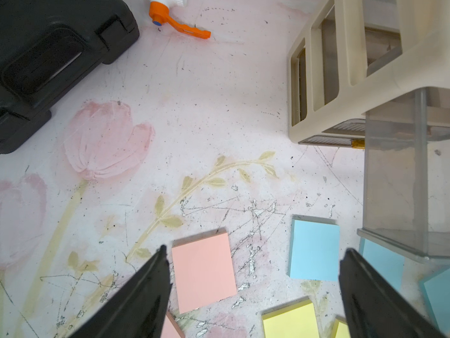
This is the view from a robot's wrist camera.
> Before grasping, in my camera's picture, do I need to go up or down to point straight at the black case seen at column 40, row 23?
(A) up
(B) down
A
> How far forward until the jaws are level with the black case seen at column 40, row 23?
(A) 14.7 cm
(B) 22.0 cm
(C) 9.8 cm
(D) 32.9 cm
B
> The orange-handled valve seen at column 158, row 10: nearer than 20 cm to the end effector's fingertips?
(A) Yes
(B) No
B
> Give me the side offset to the black case seen at column 40, row 23, measured from the fingertips.
(A) 25.1 cm to the right
(B) 25.1 cm to the left
B
